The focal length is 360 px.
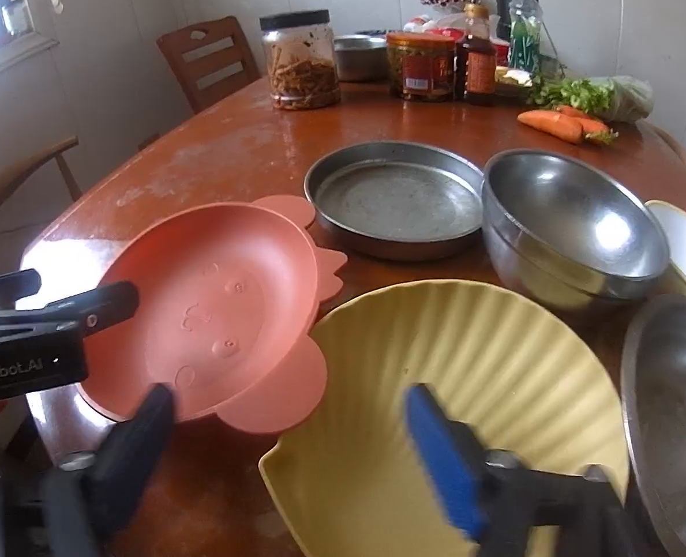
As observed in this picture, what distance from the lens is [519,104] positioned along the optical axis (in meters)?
0.471

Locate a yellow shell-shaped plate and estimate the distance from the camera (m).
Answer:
(467,392), 0.147 m

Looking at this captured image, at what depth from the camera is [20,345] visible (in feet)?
0.256

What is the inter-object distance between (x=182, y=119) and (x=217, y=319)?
4.639 feet

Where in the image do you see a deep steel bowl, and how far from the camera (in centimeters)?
[572,226], 18.6 centimeters

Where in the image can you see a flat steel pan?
(392,198)

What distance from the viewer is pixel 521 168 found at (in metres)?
0.192

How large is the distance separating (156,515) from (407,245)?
0.186 meters

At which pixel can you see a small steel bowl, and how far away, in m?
(358, 55), 0.491 m

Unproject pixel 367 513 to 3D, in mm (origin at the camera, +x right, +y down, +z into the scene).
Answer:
(12, 89, 115)

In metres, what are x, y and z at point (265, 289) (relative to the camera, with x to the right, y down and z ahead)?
(-0.043, 0.006, 0.195)

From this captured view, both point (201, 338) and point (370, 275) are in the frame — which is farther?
point (370, 275)

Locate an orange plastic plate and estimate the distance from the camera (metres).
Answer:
(219, 313), 0.186 metres

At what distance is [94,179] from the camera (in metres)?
0.930

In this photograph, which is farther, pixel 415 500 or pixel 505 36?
pixel 505 36

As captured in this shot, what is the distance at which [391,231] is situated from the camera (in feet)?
0.779

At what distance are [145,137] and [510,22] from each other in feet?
4.059

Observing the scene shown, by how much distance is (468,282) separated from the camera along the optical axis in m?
0.164

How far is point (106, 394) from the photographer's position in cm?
13.2

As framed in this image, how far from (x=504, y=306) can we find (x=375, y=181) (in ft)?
0.538

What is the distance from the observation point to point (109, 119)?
92.5 cm

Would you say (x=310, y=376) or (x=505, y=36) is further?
(x=505, y=36)
